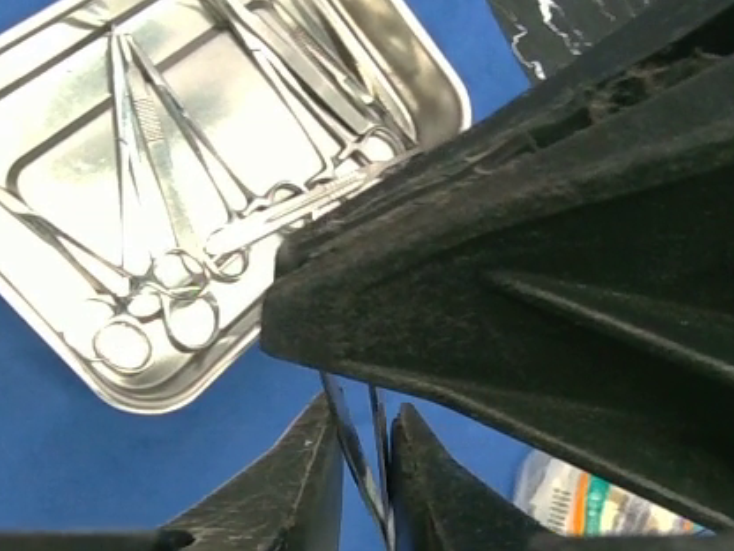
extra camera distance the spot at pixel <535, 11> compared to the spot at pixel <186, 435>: 14.1 centimeters
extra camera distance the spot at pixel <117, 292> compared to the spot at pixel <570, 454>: 22.7 centimeters
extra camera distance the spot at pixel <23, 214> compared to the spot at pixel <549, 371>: 21.4 centimeters
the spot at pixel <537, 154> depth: 8.5 centimeters
